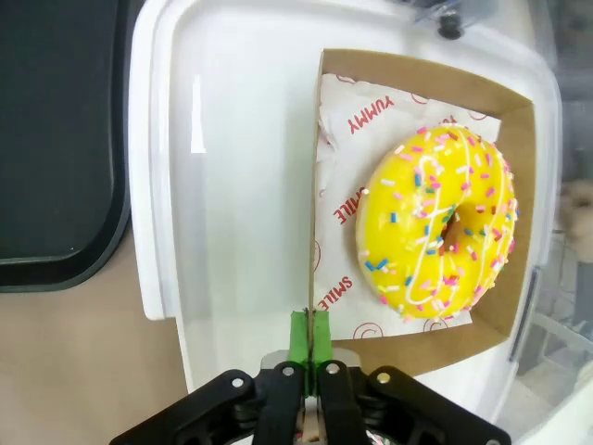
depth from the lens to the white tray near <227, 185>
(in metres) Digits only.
0.170

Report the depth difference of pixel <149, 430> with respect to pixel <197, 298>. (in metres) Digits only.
-0.108

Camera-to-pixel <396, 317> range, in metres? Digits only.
0.170

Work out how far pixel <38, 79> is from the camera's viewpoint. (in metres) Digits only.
0.131

